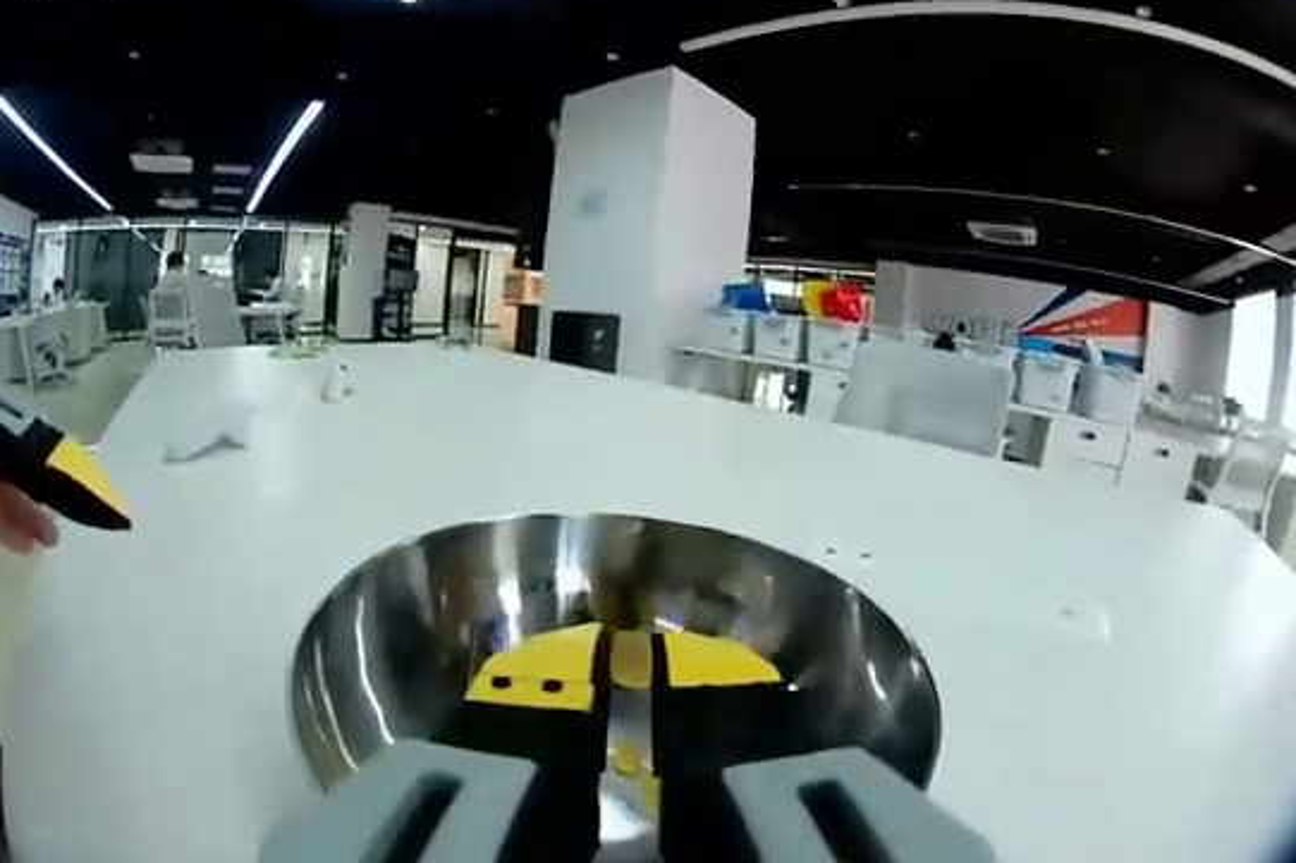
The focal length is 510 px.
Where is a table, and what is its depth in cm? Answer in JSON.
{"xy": [273, 455], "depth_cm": 47.9}
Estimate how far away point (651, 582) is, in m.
0.211
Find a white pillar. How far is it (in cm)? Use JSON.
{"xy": [644, 218], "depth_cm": 288.9}
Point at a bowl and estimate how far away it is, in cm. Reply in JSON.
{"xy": [797, 622], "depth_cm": 17.5}
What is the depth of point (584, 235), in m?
3.233
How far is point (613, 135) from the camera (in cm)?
304.5
